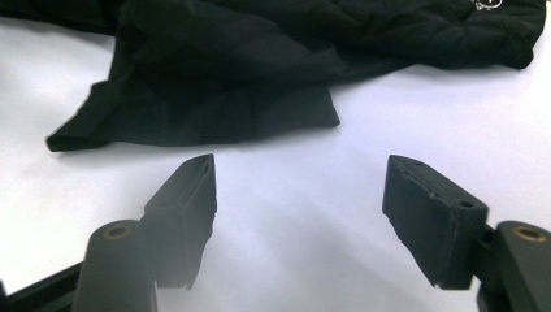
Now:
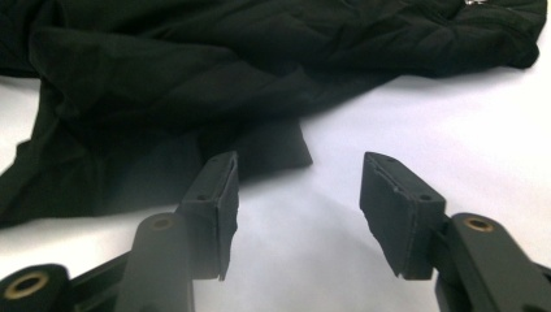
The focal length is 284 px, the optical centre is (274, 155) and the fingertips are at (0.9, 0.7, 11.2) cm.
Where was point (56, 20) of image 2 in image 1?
out of view
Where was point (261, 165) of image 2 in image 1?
[299, 121]
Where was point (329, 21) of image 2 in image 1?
[361, 9]
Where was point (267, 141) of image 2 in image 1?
[303, 104]
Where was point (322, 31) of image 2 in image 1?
[355, 17]
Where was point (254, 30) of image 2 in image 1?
[298, 11]
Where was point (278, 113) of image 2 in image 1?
[313, 81]
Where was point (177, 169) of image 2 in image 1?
[229, 117]
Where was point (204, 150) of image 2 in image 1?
[252, 102]
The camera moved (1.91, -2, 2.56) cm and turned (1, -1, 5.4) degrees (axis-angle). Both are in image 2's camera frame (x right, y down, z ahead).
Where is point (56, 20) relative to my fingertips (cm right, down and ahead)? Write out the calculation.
Match in image 1: out of view, so can't triangulate
Depth ≈ 15.0 cm
Right of the camera ≈ -11.7 cm
Down from the camera ≈ -7.2 cm
From the fingertips = (right, down, depth) - fingertips = (-11.7, -7.2, 15.0) - (0.9, 0.7, 11.2) = (-12.6, -7.9, 3.8) cm
Between the fingers? no
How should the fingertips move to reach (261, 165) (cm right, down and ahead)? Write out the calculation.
Match in image 1: (299, 121)
Lens distortion: small
Corrected for the turn = (299, 121) rotated by (-1, 1, -5.4) degrees = (301, 124)
Shift in y = 124 - 165 = -41 px
Pixels from centre = 124 - 155 = -31 px
Depth = (focal length × move down - pixels from centre × move ahead) / shift = (284 × (-2) - (-31) × 2.56) / (-41) = (-568 - (-79.36)) / (-41) = -488.64 / (-41) = 11.9 cm
Right of the camera = (x - centre x) × depth / focal length = (261 - 274) × 11.9 / 284 = -0.5 cm
Down from the camera = (y - centre y) × depth / focal length = (165 - 155) × 11.9 / 284 = 0.4 cm
From the fingertips = (right, down, depth) - fingertips = (-0.5, 0.4, 11.9) - (0.9, 0.7, 11.2) = (-1.4, -0.3, 0.7) cm
Between the fingers? maybe
